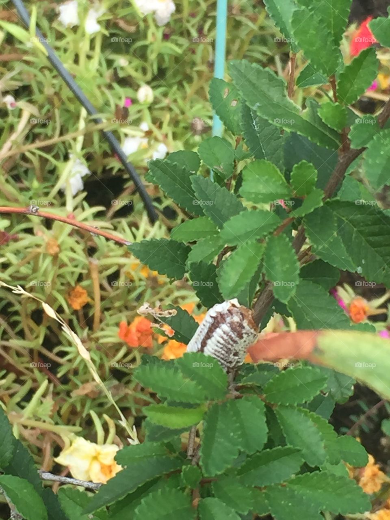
In this photo, of the reddish brown stem @ 291,75 and the textured egg sack, the more distant one is the reddish brown stem.
The width across the textured egg sack works out to 18 millimetres.
The green serrated leaf @ 275,101 has a depth from the camera of 237 millimetres.
